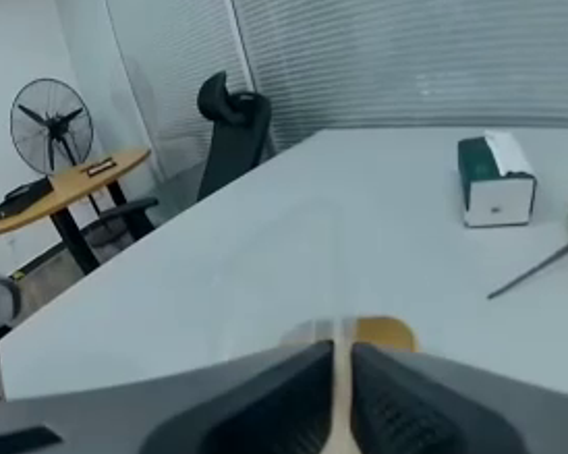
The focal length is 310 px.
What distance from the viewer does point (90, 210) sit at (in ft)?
8.675

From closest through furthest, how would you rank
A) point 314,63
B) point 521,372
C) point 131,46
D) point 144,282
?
point 521,372
point 144,282
point 314,63
point 131,46

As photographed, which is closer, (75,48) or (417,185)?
(417,185)

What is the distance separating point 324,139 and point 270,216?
1.417 ft

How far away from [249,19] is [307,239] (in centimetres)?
89.9

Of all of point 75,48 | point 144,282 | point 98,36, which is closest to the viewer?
point 144,282

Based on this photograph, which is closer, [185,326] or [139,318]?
[185,326]

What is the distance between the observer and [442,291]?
0.300 m

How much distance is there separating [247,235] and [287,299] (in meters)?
0.186

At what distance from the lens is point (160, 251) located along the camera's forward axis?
22.49 inches

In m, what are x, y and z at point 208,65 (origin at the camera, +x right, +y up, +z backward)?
(-0.337, 0.663, -1.213)

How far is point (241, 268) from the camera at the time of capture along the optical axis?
0.455m

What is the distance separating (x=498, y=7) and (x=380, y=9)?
0.306 metres

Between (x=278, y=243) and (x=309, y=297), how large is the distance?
0.444 feet

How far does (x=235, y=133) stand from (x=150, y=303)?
74.9cm

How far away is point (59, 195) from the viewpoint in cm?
135.4

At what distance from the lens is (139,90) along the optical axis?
1.705m

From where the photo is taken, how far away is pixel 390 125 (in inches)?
33.45

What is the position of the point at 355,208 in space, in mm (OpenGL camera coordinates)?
(116, 30, -501)

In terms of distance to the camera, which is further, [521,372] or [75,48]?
[75,48]

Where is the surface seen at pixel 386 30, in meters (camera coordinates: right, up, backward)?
(0.257, 0.523, -0.696)

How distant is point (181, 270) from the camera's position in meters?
0.495

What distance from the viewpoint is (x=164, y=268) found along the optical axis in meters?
0.517
